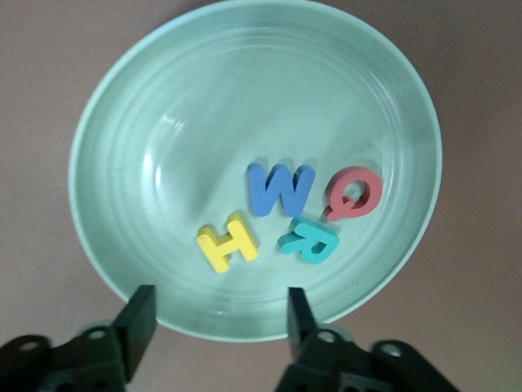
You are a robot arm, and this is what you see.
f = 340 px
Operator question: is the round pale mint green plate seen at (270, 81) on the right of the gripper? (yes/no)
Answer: yes
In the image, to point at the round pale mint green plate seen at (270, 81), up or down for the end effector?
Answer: up
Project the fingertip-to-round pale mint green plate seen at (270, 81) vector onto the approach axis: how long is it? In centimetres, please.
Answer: 2.6 cm
